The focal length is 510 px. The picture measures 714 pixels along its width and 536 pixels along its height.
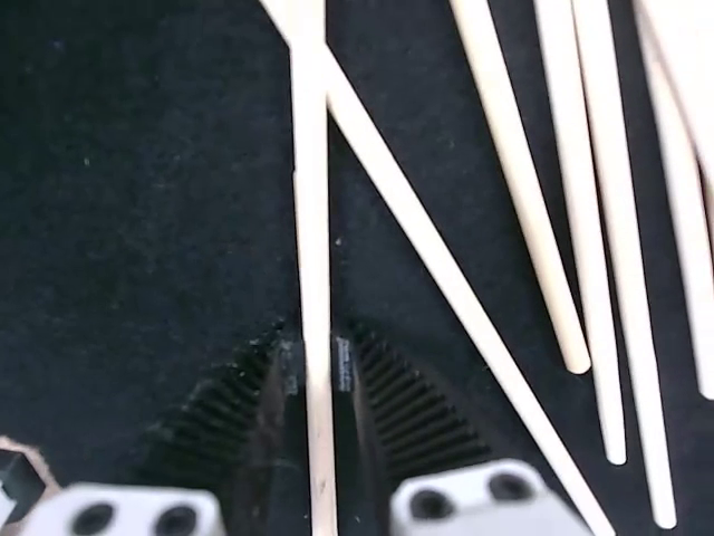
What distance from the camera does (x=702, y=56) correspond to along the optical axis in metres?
0.097

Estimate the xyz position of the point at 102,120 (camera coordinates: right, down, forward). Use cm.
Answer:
(-4.7, -2.7, 9.7)

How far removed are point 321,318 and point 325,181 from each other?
0.103 ft

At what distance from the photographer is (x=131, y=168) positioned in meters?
0.101

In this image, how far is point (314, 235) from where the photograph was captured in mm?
107

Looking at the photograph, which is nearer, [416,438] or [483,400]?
[416,438]

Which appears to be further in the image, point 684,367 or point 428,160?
point 684,367

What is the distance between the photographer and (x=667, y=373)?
130mm

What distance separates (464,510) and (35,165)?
0.323 feet

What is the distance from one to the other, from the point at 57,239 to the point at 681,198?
132mm

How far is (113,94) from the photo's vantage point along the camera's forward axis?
95mm

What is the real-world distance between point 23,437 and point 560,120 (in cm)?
14.5

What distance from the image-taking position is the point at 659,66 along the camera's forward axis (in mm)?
98

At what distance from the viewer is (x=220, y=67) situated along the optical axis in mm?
94

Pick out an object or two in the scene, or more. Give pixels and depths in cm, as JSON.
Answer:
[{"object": "held chopstick", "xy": [312, 223], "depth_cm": 10.6}]

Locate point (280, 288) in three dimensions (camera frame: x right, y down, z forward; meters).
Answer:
(-0.016, 0.006, 0.114)

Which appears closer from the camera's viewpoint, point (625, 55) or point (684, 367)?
point (625, 55)

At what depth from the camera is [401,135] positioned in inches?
3.99
